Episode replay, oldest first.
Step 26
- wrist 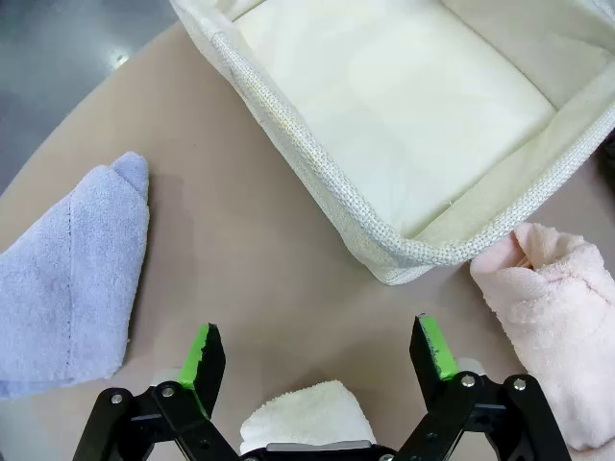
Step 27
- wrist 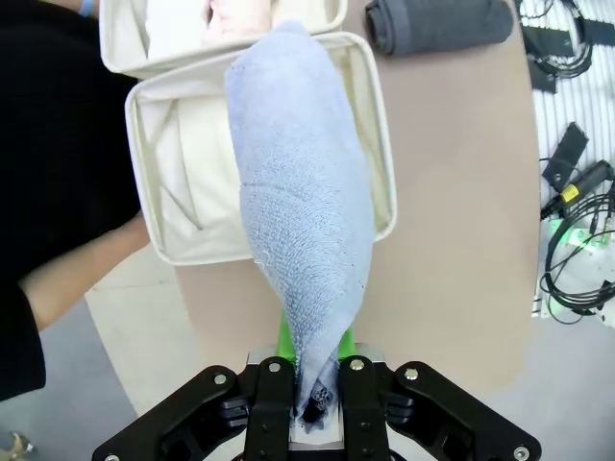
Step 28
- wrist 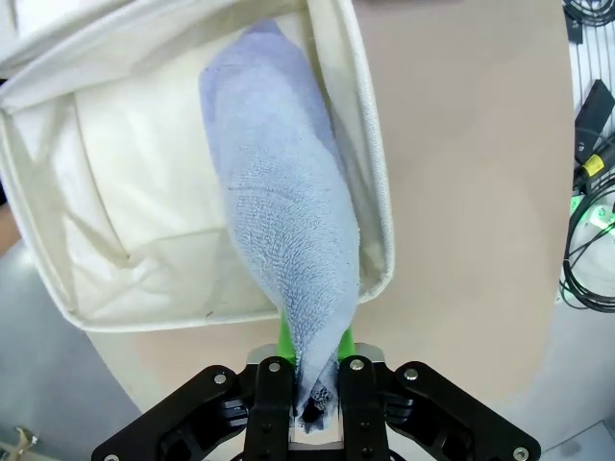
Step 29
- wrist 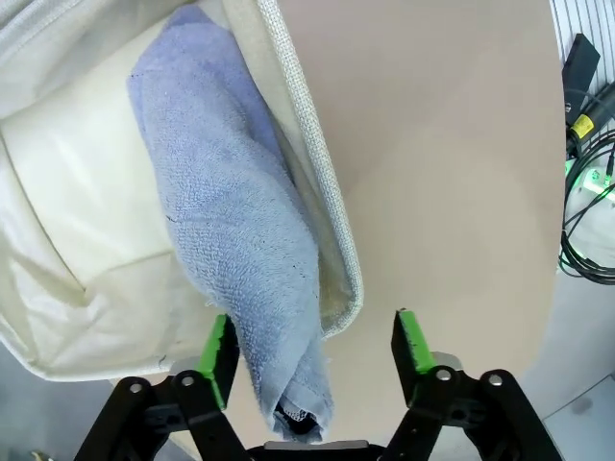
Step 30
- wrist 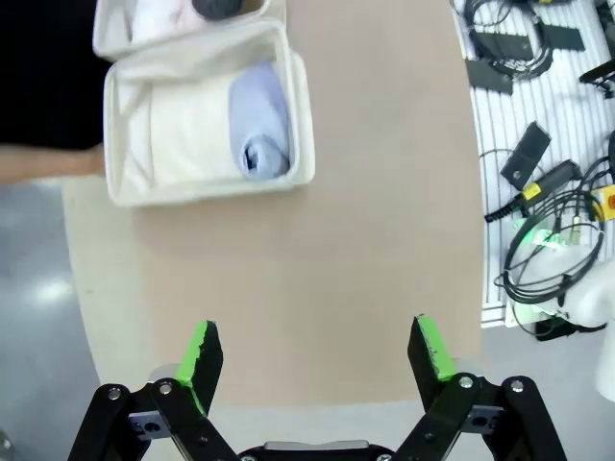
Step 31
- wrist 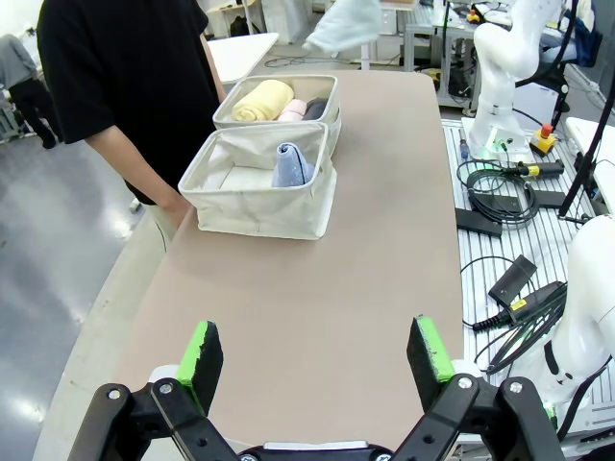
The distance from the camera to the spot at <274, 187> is 61.9 cm.
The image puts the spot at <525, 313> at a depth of 63.8 cm.
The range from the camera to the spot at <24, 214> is 238.6 cm.
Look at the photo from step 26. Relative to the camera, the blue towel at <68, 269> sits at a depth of 19.5 cm.
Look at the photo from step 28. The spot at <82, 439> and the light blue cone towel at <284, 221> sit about 310.4 cm from each other.
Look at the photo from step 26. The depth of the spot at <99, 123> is 29.2 cm.
